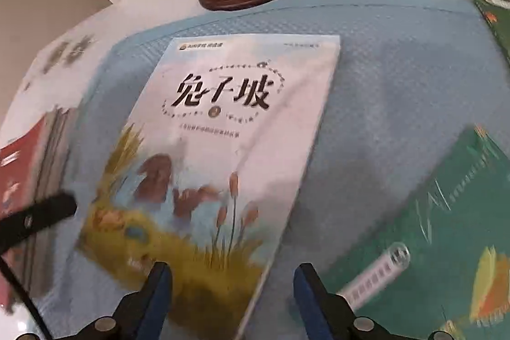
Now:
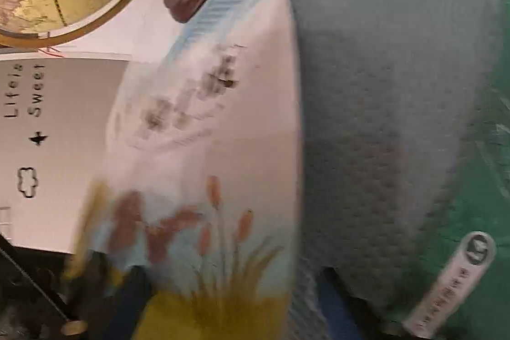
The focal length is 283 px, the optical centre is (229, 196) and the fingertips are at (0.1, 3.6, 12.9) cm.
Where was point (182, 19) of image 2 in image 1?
[208, 6]
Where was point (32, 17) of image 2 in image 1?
out of view
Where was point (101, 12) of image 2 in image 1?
out of view
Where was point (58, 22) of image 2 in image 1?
out of view
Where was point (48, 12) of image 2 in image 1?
out of view
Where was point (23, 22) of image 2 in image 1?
out of view
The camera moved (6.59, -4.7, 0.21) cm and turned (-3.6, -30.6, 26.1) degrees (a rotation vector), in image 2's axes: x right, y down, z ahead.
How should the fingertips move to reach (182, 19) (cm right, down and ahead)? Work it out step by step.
Same point in image 1: (208, 6)
Lens distortion: too large to triangulate
Depth ≈ 24.9 cm
Right of the camera ≈ -4.8 cm
Down from the camera ≈ -18.4 cm
Offset = (right, down, depth) - fingertips = (-4.8, -18.4, 24.9) - (0.1, 3.6, 12.9) = (-4.9, -22.0, 12.0) cm
Would the fingertips close on that exact spot? no
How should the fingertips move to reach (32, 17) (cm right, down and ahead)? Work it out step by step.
Same point in image 1: out of view, so can't triangulate
Depth ≈ 15.5 cm
Right of the camera ≈ -16.3 cm
Down from the camera ≈ -14.8 cm
Offset = (right, down, depth) - fingertips = (-16.3, -14.8, 15.5) - (0.1, 3.6, 12.9) = (-16.4, -18.4, 2.6) cm
Would the fingertips close on that exact spot? no
